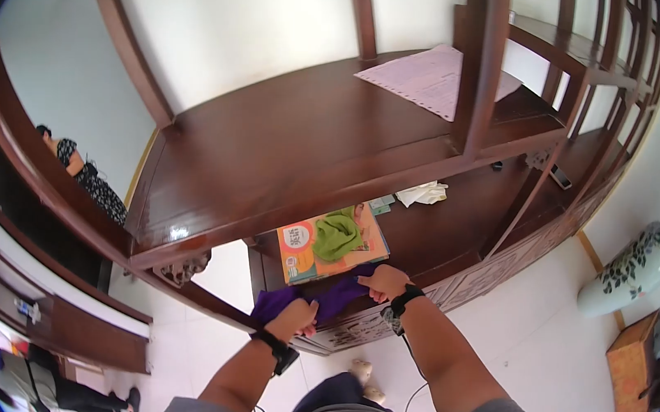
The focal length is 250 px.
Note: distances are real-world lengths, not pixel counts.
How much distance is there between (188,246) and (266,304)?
0.389 m

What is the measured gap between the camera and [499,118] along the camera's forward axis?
247 mm

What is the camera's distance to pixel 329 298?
22.23 inches

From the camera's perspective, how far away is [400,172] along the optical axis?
21.3 cm

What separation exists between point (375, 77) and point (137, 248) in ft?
1.223

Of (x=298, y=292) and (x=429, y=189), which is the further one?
(x=429, y=189)

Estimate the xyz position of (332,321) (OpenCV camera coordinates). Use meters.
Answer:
(0.006, 0.265, 0.540)

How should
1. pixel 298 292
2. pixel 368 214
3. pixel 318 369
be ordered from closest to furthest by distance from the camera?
pixel 298 292 < pixel 368 214 < pixel 318 369

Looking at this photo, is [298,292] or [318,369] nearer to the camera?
[298,292]

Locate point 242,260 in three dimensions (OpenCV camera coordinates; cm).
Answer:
(-24.9, 15.5, 67.6)

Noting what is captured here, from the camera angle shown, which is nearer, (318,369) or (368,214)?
(368,214)

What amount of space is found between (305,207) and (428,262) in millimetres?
630

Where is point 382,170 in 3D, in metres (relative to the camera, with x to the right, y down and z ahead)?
(0.047, -0.032, 0.224)

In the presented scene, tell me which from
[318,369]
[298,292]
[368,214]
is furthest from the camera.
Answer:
[318,369]

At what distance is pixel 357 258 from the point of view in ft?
1.982

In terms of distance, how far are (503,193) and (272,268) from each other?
0.786m

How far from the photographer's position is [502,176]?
2.375 ft

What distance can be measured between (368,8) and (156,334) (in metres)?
2.206

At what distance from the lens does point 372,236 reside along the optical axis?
62.9 centimetres

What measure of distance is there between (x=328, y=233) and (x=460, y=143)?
464 mm

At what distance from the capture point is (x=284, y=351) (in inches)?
16.40

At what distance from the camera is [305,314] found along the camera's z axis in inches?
19.34

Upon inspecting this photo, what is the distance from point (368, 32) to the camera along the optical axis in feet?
1.110
